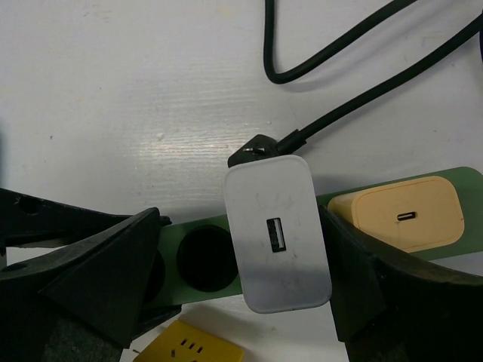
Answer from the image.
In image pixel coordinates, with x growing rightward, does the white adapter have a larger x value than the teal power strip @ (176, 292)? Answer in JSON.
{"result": "yes"}
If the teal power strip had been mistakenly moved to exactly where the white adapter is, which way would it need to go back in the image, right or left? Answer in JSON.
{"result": "left"}
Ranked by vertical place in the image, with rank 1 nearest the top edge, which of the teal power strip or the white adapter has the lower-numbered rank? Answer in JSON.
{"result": "the white adapter"}
